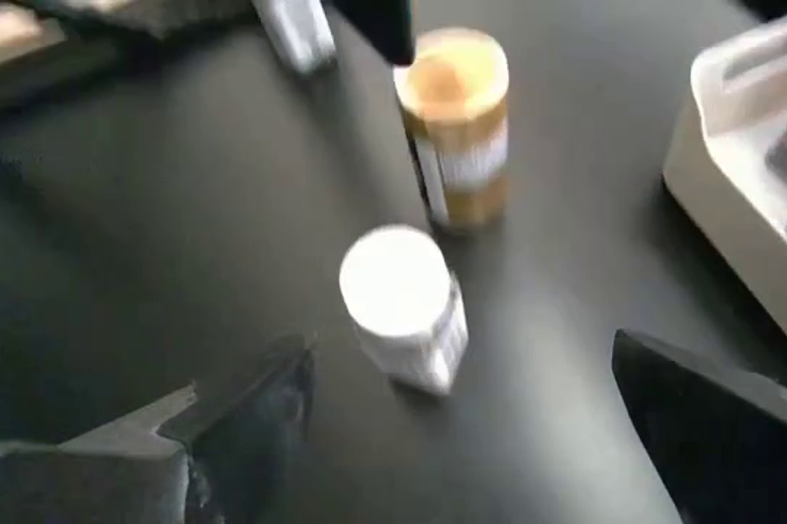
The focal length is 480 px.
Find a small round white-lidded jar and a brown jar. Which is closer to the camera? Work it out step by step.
Small round white-lidded jar: at (400, 290), depth ≈ 20.5 cm
Brown jar: at (452, 86), depth ≈ 24.3 cm
Depths: 20.5 < 24.3
Closer: small round white-lidded jar
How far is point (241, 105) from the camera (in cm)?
44.2
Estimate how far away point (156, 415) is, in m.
0.07
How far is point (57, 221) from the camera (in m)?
0.41
